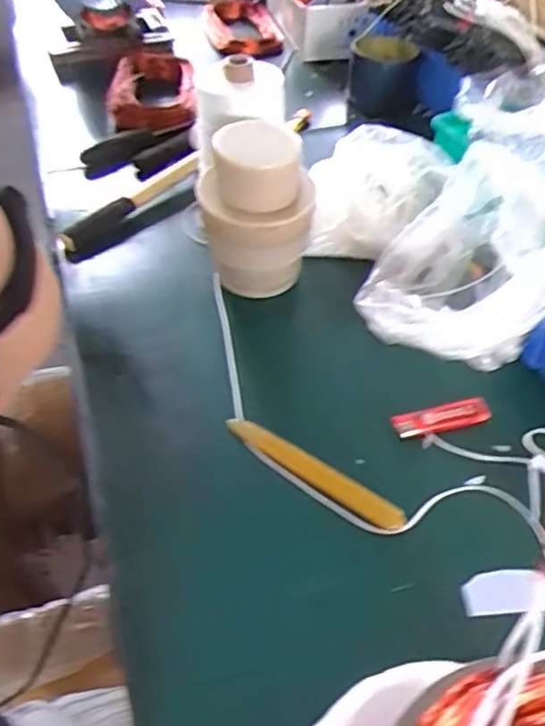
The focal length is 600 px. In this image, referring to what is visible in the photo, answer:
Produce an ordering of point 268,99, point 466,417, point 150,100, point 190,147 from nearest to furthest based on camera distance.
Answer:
point 466,417, point 268,99, point 190,147, point 150,100

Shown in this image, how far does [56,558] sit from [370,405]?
0.87 metres

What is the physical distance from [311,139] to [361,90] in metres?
0.16

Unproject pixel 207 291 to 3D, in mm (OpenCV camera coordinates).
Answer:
(-69, -76, 643)

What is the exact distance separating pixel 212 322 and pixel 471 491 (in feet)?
0.98

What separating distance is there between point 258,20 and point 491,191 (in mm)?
719

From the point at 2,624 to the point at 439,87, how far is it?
938 millimetres

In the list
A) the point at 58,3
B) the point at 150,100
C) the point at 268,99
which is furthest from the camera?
the point at 58,3

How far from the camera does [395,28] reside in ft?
3.04

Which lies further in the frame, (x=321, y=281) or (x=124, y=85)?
(x=124, y=85)

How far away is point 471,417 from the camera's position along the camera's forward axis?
518 mm

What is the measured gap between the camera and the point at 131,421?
0.52 metres

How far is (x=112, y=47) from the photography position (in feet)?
3.24

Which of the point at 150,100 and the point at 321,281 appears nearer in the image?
the point at 321,281

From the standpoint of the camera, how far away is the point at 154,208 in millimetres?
730

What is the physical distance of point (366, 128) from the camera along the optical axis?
0.69 metres

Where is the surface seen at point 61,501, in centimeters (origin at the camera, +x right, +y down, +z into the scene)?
(-40.6, 26.7, 115.7)

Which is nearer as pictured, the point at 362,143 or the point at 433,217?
the point at 433,217

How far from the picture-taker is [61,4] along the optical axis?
3.367 feet

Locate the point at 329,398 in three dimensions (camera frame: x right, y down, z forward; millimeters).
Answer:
(54, 34, 561)

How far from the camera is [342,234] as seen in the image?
0.65 m

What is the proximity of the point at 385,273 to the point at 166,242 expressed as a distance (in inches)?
10.13

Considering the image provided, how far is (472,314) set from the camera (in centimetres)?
53.0
